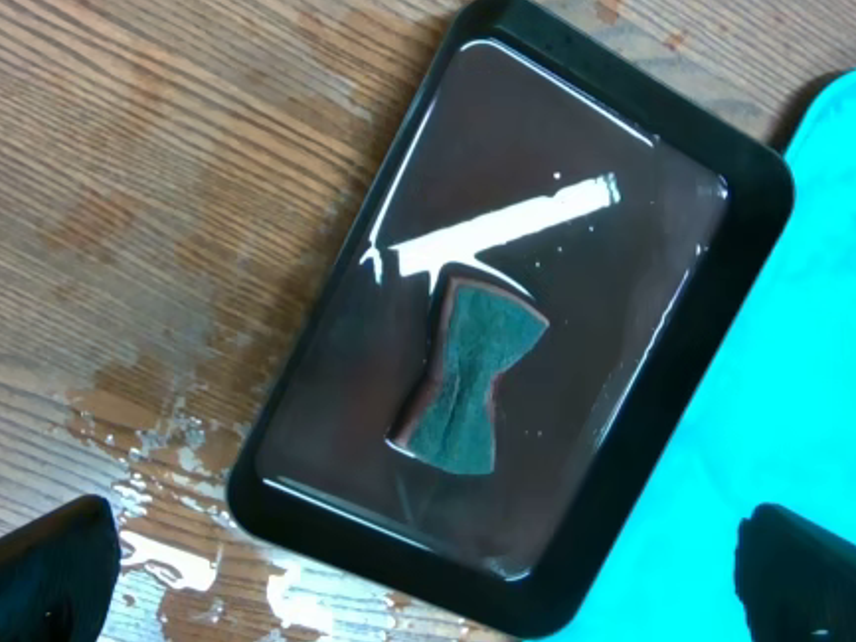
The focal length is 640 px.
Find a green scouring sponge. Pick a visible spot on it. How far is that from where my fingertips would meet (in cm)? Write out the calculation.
Where the fingertips would meet: at (423, 532), depth ~ 9.5 cm
Green scouring sponge: at (491, 330), depth ~ 30.9 cm
Forward = object depth - fingertip depth = 30.9 - 9.5 = 21.4 cm
Right of the fingertips ~ 3.0 cm
Down from the fingertips ~ -2.2 cm
Total distance = sqrt(forward**2 + right**2 + down**2) = sqrt(21.4**2 + 3.0**2 + (-2.2)**2) = 21.7 cm
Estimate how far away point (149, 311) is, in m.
0.311
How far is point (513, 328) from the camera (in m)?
0.309
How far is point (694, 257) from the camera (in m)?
0.347
